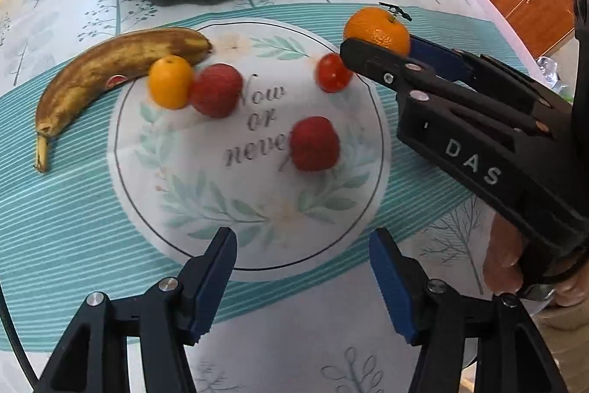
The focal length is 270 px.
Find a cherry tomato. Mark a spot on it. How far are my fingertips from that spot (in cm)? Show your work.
Where the fingertips would meet: pixel (298, 235), depth ≈ 13.1 cm
Cherry tomato: pixel (334, 72), depth ≈ 17.7 cm
Ahead = object depth − fingertip depth = 17.7 − 13.1 = 4.6 cm
Right of the fingertips ≈ 2.4 cm
Down from the fingertips ≈ -10.0 cm
Total distance = √(ahead² + right² + down²) = √(4.6² + 2.4² + (-10.0)²) = 11.3 cm
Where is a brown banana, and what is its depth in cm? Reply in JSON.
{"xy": [112, 67], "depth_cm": 13.5}
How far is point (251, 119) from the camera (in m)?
0.173
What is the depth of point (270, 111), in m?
0.177
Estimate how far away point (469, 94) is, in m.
0.083
